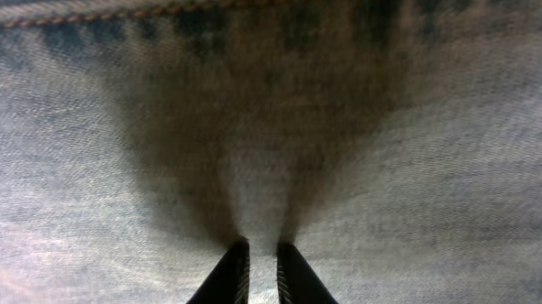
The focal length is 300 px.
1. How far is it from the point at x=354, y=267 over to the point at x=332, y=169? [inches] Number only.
2.0
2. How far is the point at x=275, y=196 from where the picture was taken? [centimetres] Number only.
8.1
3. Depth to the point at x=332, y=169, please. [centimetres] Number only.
7.3
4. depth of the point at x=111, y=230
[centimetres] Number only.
9.6
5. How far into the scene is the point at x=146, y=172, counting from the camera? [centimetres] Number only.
7.7
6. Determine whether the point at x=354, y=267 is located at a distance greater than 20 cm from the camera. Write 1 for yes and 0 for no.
0
